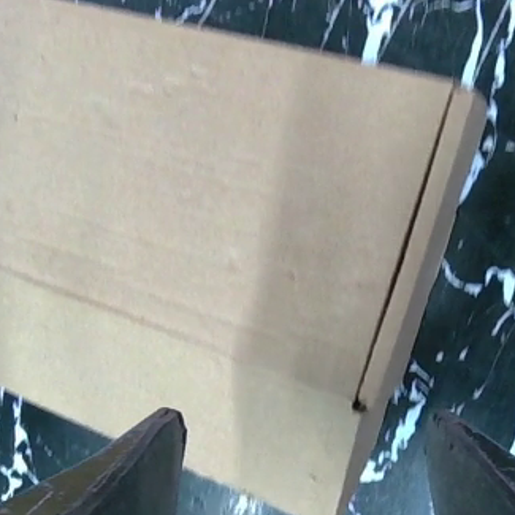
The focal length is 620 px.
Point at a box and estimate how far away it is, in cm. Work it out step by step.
Location: (189, 219)
Edges: (97, 429), (220, 34)
Size in the image = sqrt((220 - 97)**2 + (429 - 34)**2) = 414 px
Real size ~ 13.1 cm
Distance from the camera = focal length * real size / size in the image = 620 * 13.1 / 414 = 19.6 cm
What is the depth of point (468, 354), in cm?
21.8
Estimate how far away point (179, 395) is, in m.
0.197
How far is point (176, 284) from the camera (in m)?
0.192
